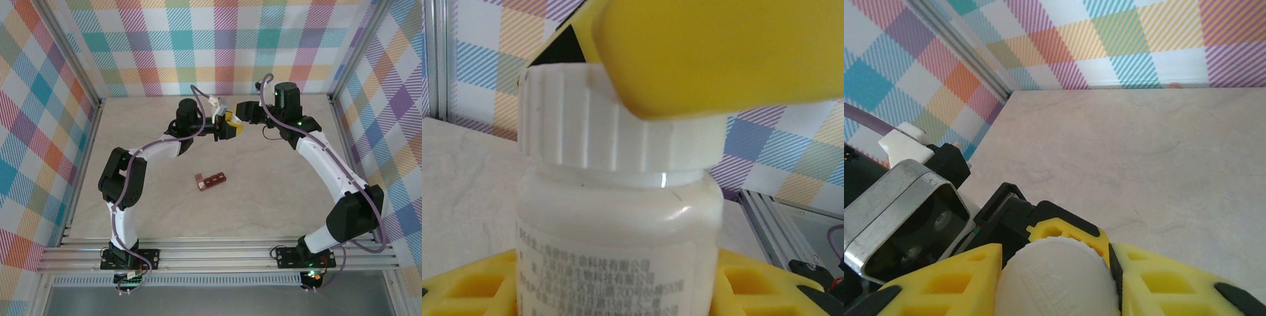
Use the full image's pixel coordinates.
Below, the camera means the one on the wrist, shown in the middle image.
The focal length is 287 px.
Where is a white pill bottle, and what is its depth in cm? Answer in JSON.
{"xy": [618, 250], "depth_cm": 4.9}
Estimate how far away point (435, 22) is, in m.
0.558
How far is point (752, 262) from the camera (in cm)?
7.4
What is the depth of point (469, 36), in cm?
59.1
